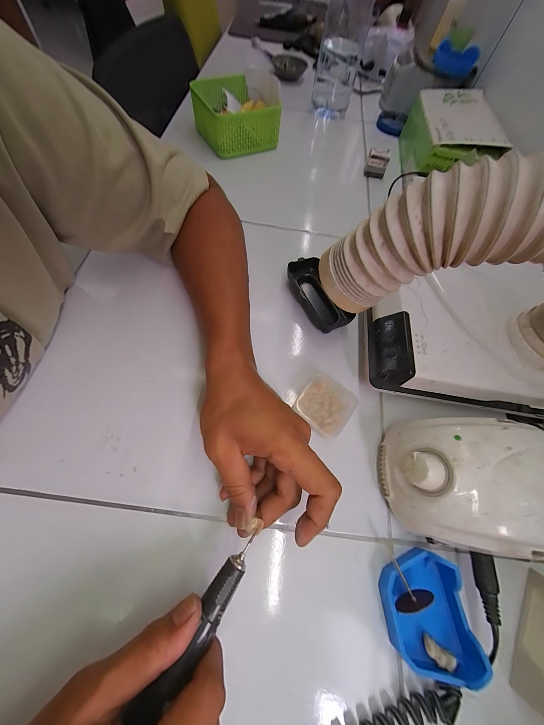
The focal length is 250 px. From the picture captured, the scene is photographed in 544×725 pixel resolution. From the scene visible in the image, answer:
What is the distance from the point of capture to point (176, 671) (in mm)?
160

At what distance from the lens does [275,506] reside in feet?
0.668

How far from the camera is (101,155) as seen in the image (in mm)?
205

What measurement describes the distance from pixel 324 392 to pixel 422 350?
106 millimetres

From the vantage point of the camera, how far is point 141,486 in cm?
23.7

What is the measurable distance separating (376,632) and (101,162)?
0.447 m

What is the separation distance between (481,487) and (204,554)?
22.9 centimetres

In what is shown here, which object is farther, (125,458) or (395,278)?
(125,458)

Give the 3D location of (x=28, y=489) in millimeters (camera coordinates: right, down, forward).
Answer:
(-221, 115, 228)

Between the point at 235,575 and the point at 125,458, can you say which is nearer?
the point at 235,575

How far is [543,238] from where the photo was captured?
13.5cm

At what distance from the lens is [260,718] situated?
181 millimetres

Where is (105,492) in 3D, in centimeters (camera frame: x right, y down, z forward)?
(-15.4, 12.0, 23.3)

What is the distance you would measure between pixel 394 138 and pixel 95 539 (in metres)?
0.888

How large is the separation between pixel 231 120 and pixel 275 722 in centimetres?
72.0

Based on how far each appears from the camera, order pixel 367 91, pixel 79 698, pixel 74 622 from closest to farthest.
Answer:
pixel 79 698 < pixel 74 622 < pixel 367 91

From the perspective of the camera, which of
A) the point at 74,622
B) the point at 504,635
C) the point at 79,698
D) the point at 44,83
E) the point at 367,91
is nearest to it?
the point at 79,698

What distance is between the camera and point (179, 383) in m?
0.276

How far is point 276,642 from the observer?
0.651ft

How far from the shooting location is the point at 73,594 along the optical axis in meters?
0.202

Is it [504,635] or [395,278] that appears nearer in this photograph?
[395,278]

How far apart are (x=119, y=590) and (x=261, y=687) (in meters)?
0.130

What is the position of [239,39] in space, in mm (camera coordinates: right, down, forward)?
(-101, -1000, 779)
